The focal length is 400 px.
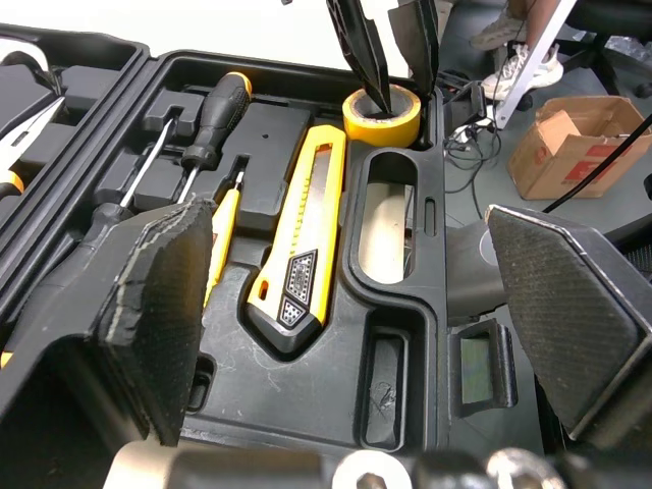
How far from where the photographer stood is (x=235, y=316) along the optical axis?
175 mm

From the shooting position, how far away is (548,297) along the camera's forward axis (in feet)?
0.252

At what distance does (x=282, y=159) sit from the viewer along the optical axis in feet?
0.750

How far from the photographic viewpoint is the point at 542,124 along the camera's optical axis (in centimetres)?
111.4

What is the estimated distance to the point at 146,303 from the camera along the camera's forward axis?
0.060 metres

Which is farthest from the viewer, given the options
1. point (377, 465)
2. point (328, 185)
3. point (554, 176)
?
point (554, 176)

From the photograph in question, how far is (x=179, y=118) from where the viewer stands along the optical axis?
9.68 inches

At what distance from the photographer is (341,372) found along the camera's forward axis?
16.1cm

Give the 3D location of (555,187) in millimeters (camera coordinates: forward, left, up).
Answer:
(1150, -666, 165)

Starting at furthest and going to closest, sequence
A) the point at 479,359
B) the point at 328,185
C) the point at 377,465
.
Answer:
the point at 328,185 → the point at 479,359 → the point at 377,465

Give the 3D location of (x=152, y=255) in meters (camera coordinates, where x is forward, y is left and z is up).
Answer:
(0.064, 0.028, -0.002)

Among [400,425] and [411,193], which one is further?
[411,193]

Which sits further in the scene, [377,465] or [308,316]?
[308,316]

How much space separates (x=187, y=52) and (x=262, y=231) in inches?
5.94

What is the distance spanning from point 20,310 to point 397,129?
0.208m

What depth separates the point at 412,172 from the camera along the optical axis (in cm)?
23.2

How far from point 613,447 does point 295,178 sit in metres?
0.186

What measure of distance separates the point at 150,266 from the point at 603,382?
0.074 m

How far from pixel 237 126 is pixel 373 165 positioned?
86mm

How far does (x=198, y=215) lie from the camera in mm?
88

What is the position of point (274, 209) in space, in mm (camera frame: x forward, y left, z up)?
(208, 27, 18)

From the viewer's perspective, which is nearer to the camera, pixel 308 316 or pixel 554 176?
pixel 308 316

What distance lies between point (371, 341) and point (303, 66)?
0.617 feet
